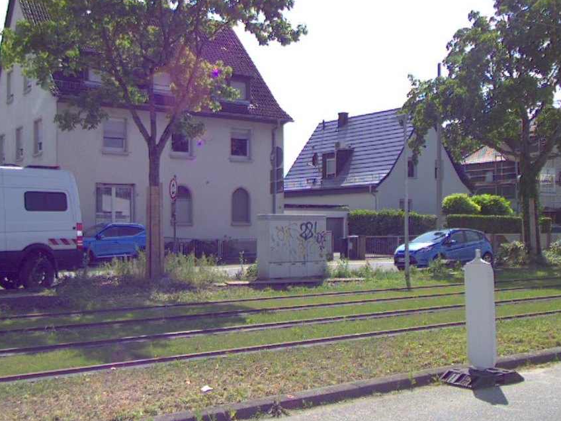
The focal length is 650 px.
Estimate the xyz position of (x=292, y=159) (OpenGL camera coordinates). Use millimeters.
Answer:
(775, 3671, -49661)

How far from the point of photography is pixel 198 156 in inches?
1188

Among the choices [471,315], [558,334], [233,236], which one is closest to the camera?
[471,315]

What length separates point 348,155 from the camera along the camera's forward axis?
45.2m

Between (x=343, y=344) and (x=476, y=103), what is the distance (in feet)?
52.7

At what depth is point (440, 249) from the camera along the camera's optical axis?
23.2m

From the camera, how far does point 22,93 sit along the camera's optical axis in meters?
28.3

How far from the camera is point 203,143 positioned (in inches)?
1195

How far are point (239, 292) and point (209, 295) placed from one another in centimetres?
90

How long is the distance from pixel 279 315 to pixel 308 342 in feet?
8.98

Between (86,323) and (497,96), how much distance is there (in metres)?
17.0

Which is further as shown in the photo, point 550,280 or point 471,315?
point 550,280

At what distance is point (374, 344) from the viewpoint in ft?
29.0

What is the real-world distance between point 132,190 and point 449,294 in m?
16.6

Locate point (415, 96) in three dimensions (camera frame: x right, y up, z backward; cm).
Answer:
(561, 470, -2911)

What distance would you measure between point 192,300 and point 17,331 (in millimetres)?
4525

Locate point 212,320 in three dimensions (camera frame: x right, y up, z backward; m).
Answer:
(-1.18, -1.81, -11.05)

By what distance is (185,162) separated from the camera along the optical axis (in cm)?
2974

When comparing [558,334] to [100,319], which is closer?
[558,334]

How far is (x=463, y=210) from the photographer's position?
37.2 meters

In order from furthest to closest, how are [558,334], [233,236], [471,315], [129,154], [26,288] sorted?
[233,236] → [129,154] → [26,288] → [558,334] → [471,315]

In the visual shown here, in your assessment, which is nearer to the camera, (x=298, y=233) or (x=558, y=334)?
(x=558, y=334)

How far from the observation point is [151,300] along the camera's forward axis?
13.7m
